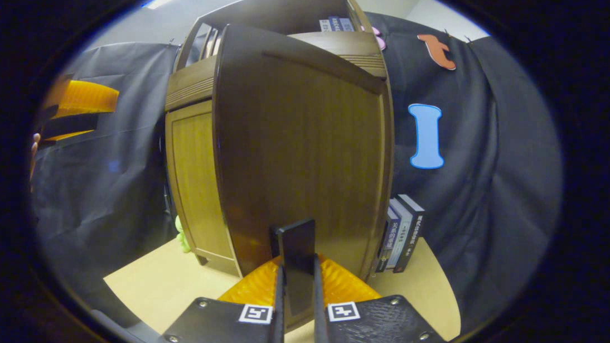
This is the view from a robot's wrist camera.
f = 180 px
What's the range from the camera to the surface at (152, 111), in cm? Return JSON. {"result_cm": 60.7}
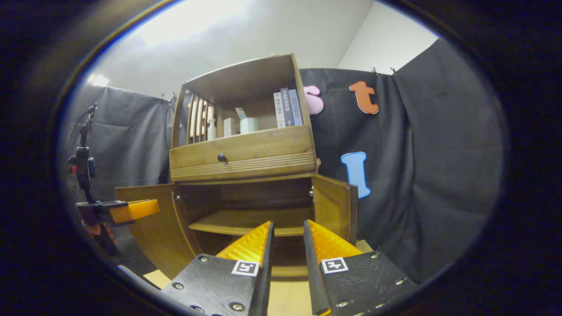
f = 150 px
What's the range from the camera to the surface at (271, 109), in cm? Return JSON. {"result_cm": 81.3}
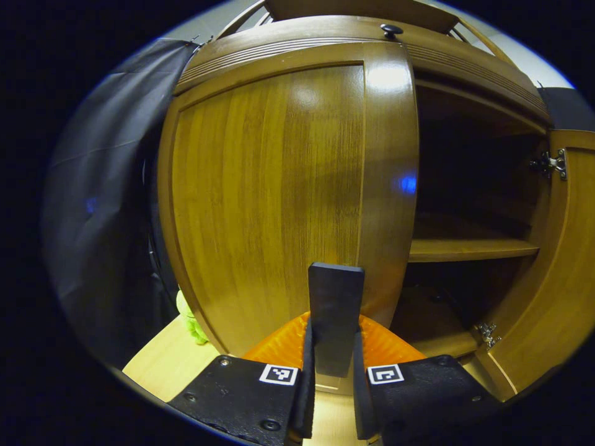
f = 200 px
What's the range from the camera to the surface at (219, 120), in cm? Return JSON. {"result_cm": 13.1}
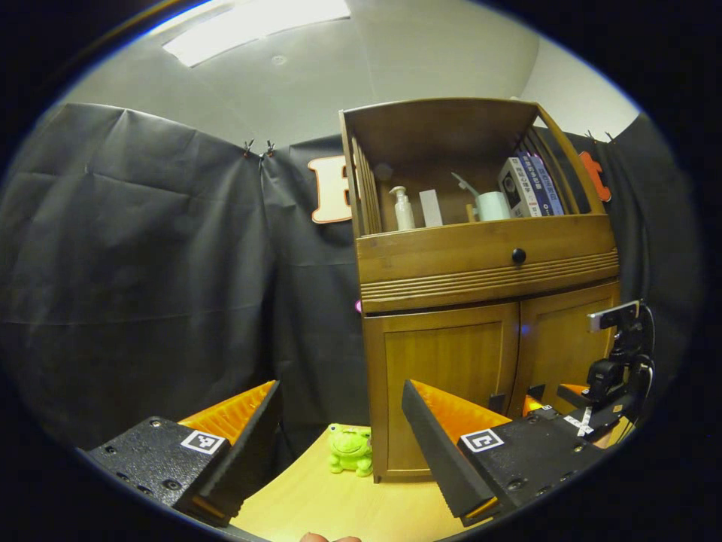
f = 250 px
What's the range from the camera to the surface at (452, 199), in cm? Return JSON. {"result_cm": 71.9}
